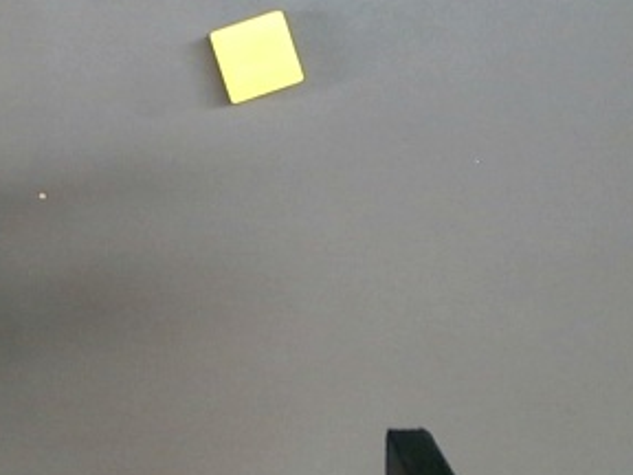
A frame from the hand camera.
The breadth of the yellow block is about 48 mm.
